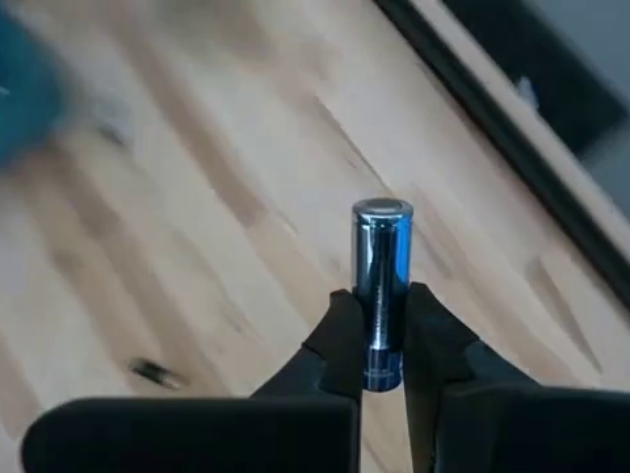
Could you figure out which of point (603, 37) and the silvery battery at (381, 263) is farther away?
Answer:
Point (603, 37).
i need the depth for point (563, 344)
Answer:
~347 mm.
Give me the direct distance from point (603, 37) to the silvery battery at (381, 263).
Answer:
~403 mm.
